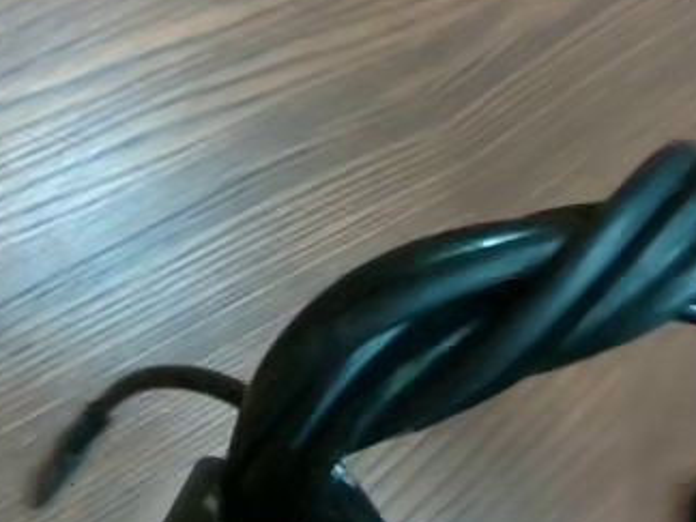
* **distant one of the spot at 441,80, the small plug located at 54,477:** The spot at 441,80.
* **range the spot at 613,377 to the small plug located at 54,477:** 25 centimeters.
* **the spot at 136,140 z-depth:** 27 centimeters.
